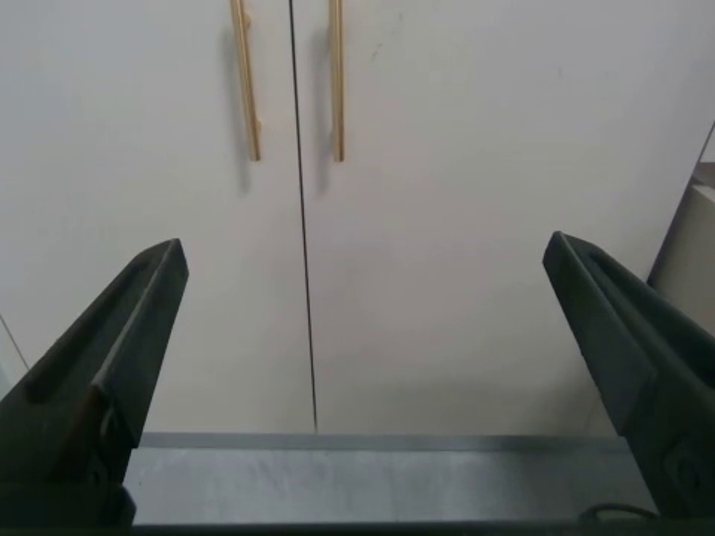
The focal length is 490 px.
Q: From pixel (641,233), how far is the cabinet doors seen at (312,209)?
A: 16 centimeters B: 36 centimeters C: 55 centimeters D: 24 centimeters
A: B
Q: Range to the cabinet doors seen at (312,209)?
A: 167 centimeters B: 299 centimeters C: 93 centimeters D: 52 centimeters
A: D
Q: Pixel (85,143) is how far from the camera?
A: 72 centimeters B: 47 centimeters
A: B
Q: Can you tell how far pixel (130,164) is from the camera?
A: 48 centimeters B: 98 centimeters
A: A
